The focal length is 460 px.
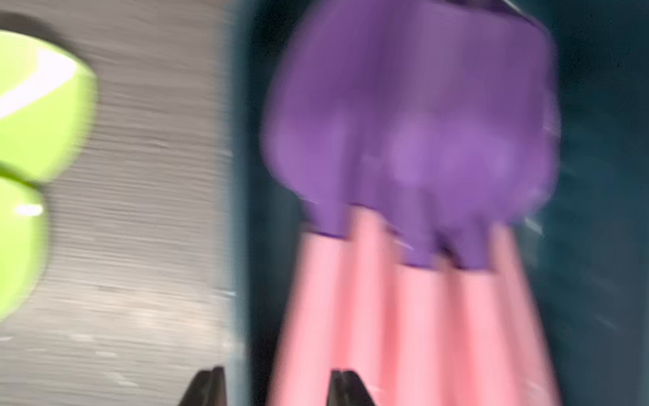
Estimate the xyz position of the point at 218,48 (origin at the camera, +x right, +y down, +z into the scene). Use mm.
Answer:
(-53, -71, 212)

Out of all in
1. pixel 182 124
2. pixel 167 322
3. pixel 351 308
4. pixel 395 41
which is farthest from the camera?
pixel 167 322

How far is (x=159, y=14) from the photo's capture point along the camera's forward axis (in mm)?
206

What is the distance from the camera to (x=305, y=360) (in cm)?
19.2

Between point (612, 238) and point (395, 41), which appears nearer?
point (395, 41)

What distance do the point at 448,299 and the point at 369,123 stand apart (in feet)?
0.275

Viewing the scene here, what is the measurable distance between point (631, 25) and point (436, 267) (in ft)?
0.379

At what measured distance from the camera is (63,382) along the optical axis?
244mm

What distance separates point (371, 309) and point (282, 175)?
6.5cm

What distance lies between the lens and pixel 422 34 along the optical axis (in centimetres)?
17.3

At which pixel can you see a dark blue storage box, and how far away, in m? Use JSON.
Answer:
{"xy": [631, 144], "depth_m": 0.191}

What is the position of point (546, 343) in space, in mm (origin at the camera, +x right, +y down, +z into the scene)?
(108, 62, 248)

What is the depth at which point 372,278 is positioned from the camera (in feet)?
0.655

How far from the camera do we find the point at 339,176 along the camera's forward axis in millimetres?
188

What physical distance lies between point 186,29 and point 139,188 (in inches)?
3.06

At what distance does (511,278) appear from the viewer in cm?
21.9

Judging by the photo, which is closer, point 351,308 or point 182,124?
point 351,308

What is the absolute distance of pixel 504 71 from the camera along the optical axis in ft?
0.598
